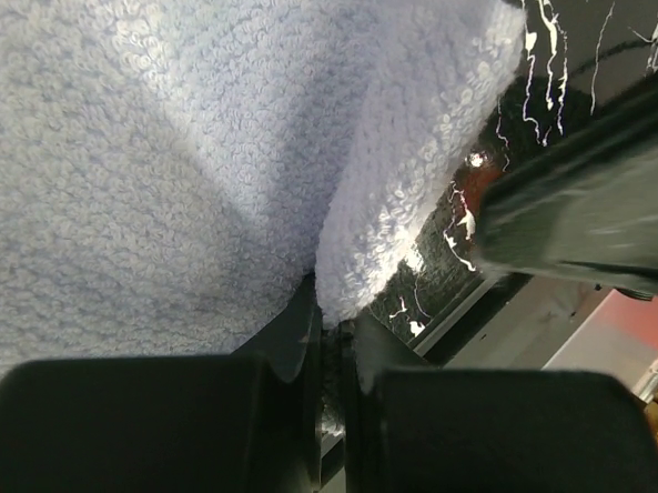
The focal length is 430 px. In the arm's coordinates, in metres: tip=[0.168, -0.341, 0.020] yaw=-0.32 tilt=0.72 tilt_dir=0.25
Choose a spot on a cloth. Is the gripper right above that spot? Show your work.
Cloth: pixel (210, 131)
Going straight down, the gripper lands at: (331, 284)
Gap right in the picture ≈ -0.036 m
Gap up in the picture ≈ 0.060 m
Picture right, in the arm's axes = (cos(yaw), sin(yaw)) = (cos(-0.32), sin(-0.32)) = (0.949, -0.315)
Picture up, in the arm's axes = (-sin(yaw), cos(yaw)) = (0.315, 0.949)
Move = gap right × picture right + gap up × picture up = -0.036 × (0.949, -0.315) + 0.060 × (0.315, 0.949) = (-0.015, 0.068) m
Target = tip + move = (0.168, -0.341) + (-0.015, 0.068) = (0.153, -0.273) m
Length of the move = √((-0.015)² + 0.068²) = 0.070 m
Lined up (within 0.02 m)? 0.070 ≥ 0.02, so no
